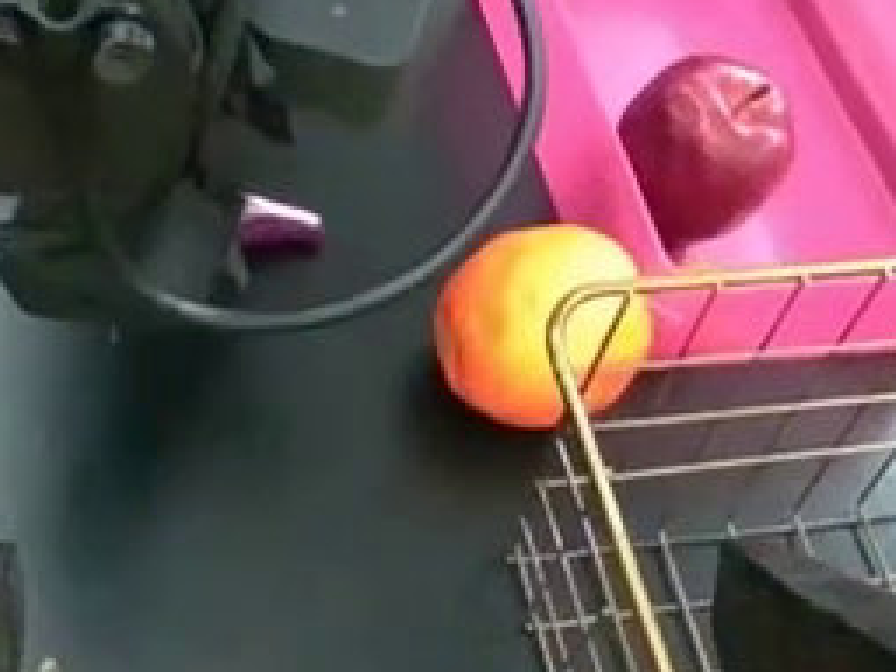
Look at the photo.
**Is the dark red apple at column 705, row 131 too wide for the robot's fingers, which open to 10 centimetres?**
No.

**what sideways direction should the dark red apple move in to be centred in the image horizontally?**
left

